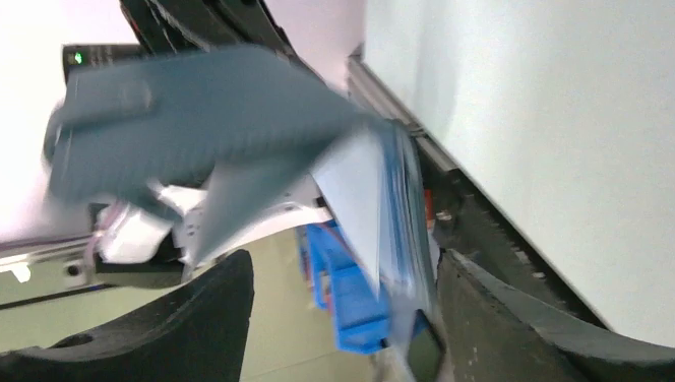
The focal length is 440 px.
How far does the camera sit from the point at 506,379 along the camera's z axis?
0.274 ft

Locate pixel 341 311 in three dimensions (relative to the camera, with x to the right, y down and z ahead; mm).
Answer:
(7, 227, 817)

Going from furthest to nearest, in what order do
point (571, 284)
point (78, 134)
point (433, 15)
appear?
1. point (433, 15)
2. point (571, 284)
3. point (78, 134)

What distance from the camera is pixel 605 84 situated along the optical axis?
1.002 ft

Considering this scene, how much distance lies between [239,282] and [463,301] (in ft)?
0.205

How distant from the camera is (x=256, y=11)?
22.0cm

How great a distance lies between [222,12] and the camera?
0.220 m

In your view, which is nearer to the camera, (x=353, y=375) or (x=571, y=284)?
(x=571, y=284)

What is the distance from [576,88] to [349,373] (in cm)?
185.5

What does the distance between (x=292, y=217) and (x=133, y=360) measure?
48.6 cm

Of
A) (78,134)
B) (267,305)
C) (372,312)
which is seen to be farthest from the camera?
(267,305)

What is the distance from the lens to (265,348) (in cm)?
166.7

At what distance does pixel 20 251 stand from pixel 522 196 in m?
0.895

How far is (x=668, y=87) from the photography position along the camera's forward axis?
263 millimetres

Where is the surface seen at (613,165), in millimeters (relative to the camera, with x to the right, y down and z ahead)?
(200, -19, 311)

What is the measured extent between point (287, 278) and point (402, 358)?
739 millimetres

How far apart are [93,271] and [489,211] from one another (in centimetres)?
45.0

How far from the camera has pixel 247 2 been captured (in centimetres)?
22.6

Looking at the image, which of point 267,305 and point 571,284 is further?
point 267,305

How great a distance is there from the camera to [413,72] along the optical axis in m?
0.584

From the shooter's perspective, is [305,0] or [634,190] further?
[305,0]

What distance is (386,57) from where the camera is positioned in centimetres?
65.6

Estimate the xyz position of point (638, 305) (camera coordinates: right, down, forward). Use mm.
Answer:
(221, 84, 310)
